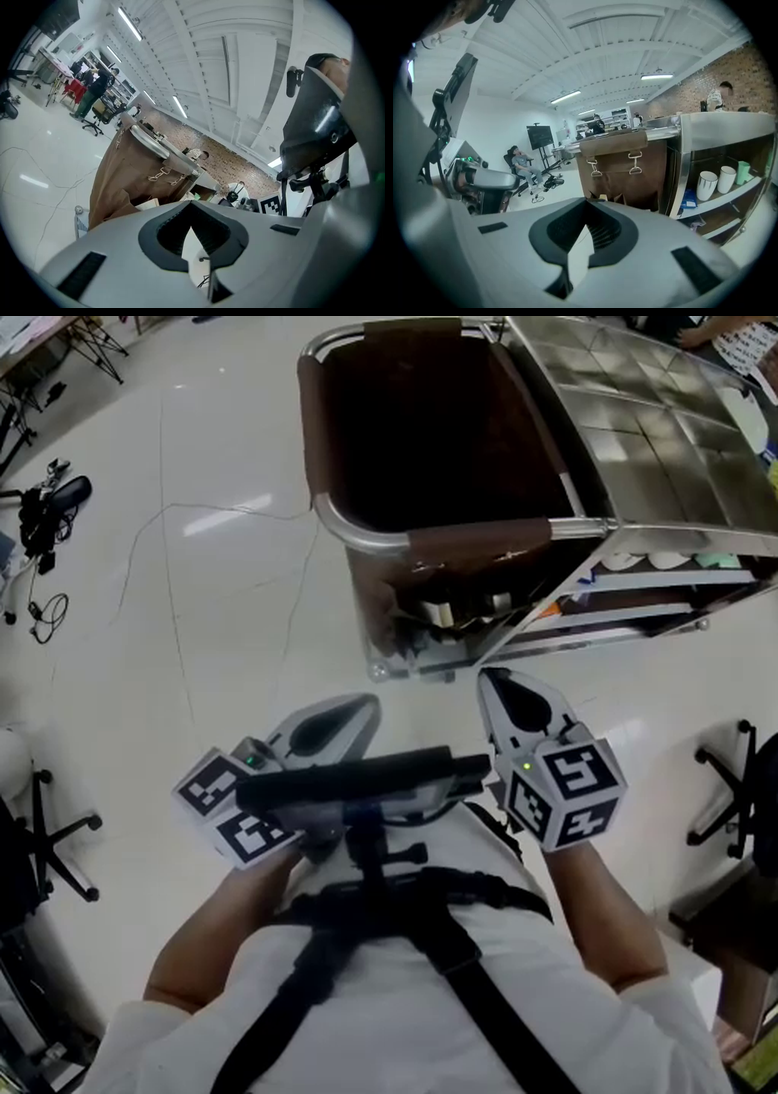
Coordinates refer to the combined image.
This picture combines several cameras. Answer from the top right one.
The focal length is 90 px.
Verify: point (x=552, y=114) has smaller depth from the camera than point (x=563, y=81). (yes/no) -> no
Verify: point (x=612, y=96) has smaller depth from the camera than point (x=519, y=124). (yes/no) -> no
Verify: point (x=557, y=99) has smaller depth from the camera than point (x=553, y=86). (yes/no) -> no
